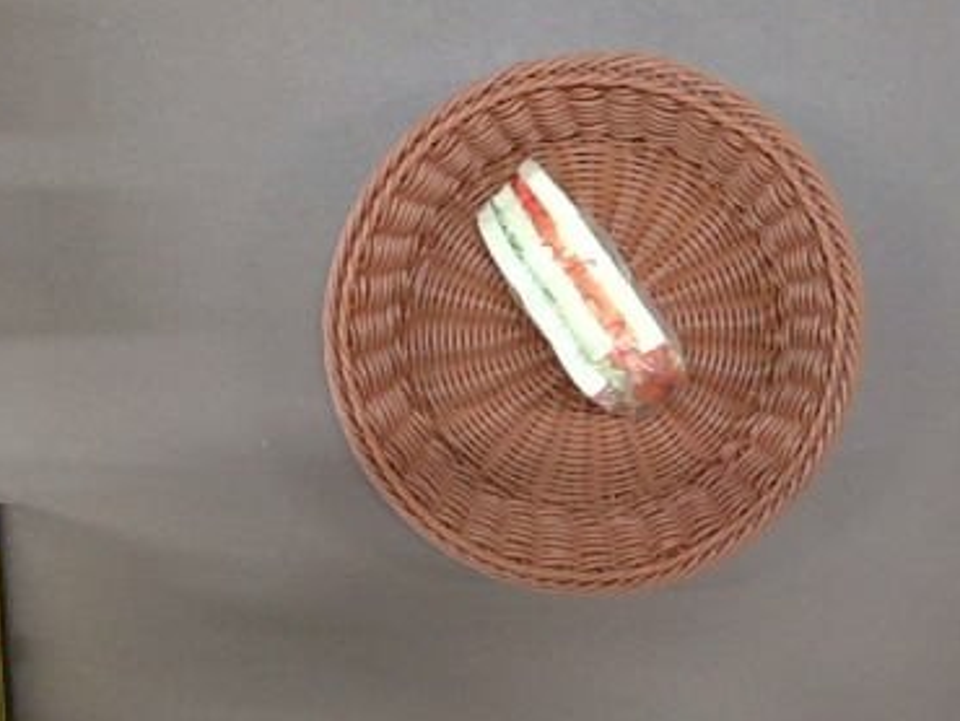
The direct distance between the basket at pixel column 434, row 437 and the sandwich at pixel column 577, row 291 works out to 153 mm.
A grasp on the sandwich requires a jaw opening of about 53 mm.
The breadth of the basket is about 293 mm.
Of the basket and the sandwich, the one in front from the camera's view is the sandwich.
